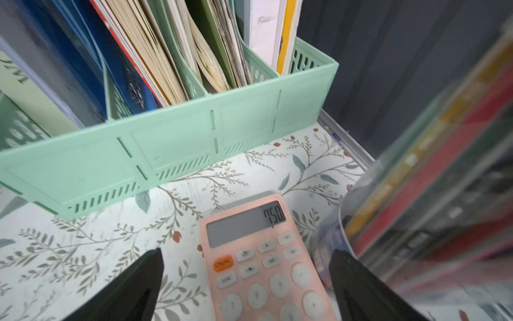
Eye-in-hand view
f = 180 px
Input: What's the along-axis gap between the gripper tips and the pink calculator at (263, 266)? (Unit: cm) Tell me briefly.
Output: 4.0 centimetres forward.
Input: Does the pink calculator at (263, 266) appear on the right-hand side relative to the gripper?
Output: Yep
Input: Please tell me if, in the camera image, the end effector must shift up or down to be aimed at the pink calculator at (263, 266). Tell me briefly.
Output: Move the hand down.
